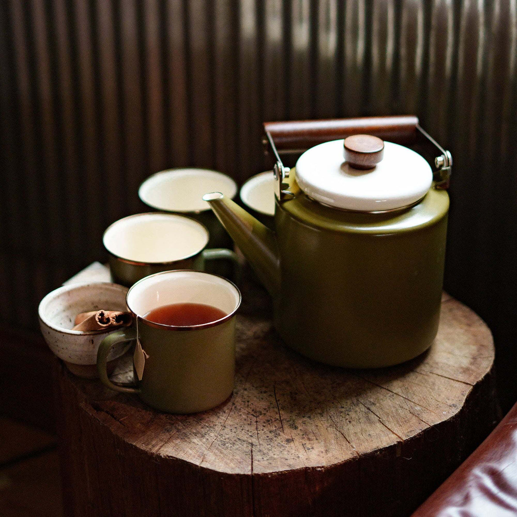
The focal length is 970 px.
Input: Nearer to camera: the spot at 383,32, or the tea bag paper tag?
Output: Of the spot at 383,32 and the tea bag paper tag, the one in front from the camera's view is the tea bag paper tag.
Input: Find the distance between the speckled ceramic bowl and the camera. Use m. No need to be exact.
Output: Along the camera's viewing axis, the speckled ceramic bowl is 0.85 m out.
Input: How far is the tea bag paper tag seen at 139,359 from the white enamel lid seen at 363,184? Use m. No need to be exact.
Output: A straight line from the tea bag paper tag seen at 139,359 to the white enamel lid seen at 363,184 would be 0.23 m long.
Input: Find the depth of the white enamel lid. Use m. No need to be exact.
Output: The white enamel lid lies at roughly 0.77 m from the camera.
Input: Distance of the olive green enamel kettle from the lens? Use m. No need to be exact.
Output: From the viewpoint of this photo, the olive green enamel kettle is 0.76 m away.
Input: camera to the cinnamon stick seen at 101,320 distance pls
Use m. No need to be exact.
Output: Relative to the camera, the cinnamon stick seen at 101,320 sits at a depth of 0.79 m.
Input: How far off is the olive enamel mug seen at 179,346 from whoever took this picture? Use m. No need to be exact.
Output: In this image, the depth of the olive enamel mug seen at 179,346 is roughly 0.74 m.
